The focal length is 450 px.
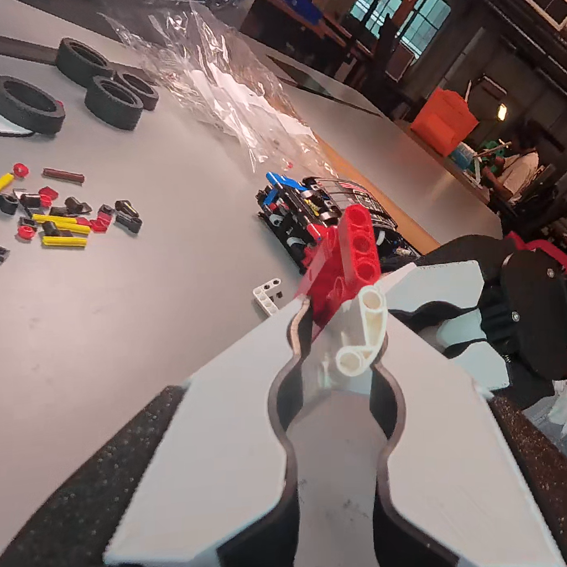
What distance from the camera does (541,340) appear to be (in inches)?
8.59

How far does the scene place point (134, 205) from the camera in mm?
356

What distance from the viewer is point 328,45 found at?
433.6cm

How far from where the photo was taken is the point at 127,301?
27.3 cm

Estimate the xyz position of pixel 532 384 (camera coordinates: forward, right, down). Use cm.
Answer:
(21.1, 13.1, 5.4)

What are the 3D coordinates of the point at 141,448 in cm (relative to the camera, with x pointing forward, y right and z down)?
(8.1, -2.5, 3.1)

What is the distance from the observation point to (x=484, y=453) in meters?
0.073

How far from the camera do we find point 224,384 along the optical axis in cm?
9.7

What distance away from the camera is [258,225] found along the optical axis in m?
0.455

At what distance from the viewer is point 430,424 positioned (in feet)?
0.265

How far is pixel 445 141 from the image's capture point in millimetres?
2744

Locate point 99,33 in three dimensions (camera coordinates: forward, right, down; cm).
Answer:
(60.5, -20.5, -27.9)
